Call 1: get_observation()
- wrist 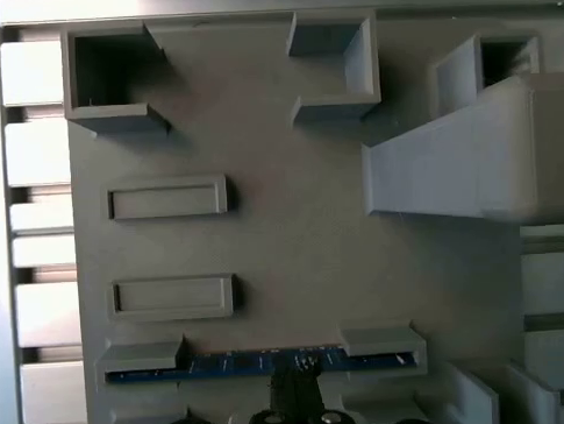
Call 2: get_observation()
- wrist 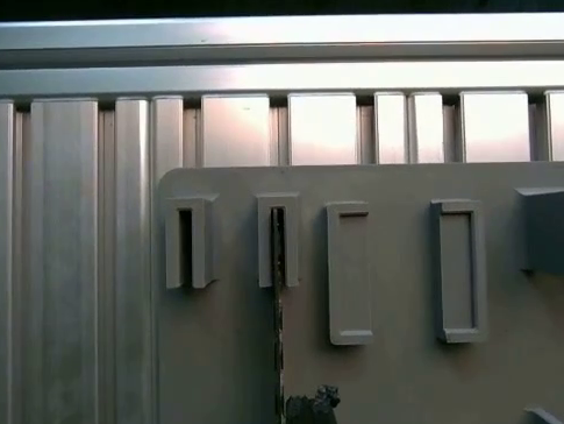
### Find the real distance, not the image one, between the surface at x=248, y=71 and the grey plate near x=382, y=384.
5.9 inches.

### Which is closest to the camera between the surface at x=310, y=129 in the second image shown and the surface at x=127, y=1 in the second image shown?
The surface at x=310, y=129 in the second image shown.

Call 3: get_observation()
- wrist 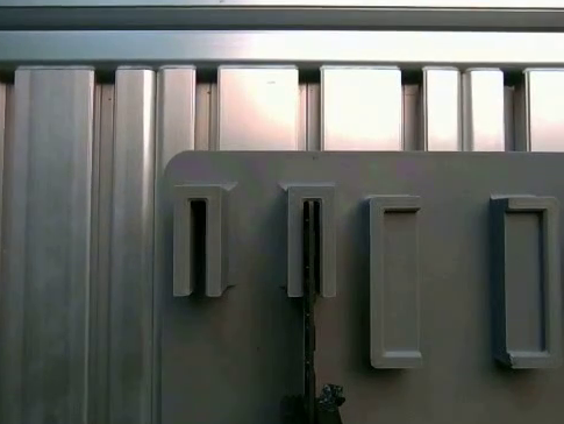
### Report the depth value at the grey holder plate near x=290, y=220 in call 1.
8.7 inches.

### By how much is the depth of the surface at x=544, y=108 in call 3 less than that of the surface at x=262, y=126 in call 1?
1.6 inches.

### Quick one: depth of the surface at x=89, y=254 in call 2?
8.0 inches.

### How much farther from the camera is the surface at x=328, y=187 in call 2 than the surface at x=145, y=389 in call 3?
1.2 inches.

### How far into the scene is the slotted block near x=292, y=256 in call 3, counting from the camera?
6.0 inches.

